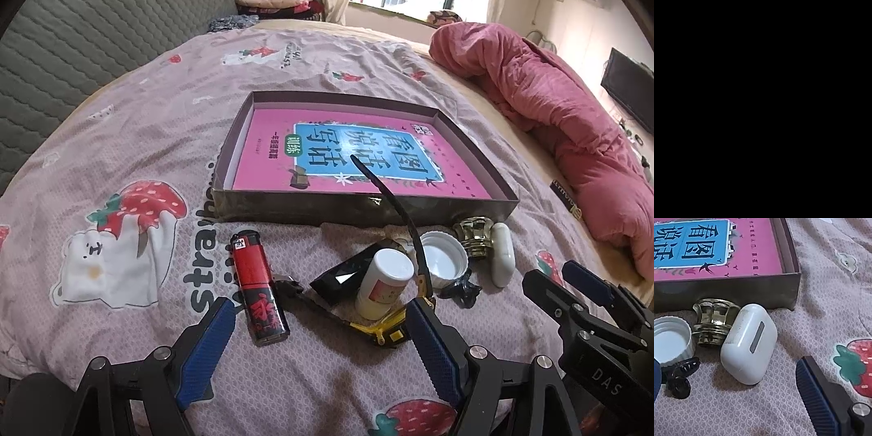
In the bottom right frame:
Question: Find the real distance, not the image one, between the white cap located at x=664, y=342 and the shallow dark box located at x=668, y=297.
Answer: Close to 0.040 metres.

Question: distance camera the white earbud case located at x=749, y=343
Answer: 0.170 metres or so.

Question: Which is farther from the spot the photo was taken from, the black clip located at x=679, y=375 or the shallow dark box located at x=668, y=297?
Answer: That's the shallow dark box.

